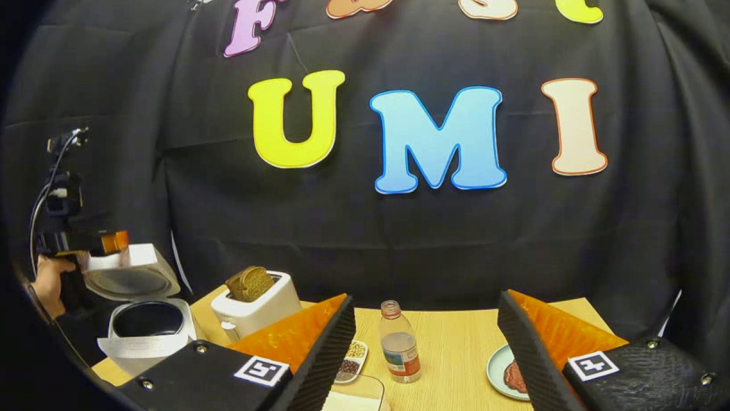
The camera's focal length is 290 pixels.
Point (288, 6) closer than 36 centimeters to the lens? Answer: no
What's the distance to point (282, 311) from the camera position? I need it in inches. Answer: 24.3 inches.
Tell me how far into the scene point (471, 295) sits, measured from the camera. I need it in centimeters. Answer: Point (471, 295) sits about 73.6 centimeters away.
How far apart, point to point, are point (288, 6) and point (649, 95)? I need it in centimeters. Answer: ~121.7 centimeters
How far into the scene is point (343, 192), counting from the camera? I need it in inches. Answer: Point (343, 192) sits about 31.2 inches away.
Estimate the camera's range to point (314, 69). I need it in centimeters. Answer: It's roughly 76.5 centimeters from the lens.
